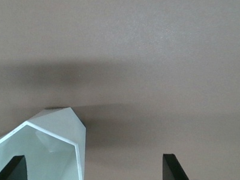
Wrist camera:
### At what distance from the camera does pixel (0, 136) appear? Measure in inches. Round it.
I'd estimate 11 in.

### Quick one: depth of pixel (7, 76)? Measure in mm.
Its depth is about 270 mm.

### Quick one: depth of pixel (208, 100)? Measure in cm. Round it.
It's 29 cm away.

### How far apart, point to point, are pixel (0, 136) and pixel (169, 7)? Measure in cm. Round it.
Around 26 cm.

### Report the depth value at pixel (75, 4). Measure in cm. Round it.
Roughly 26 cm from the viewpoint.

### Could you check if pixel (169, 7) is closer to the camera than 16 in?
yes

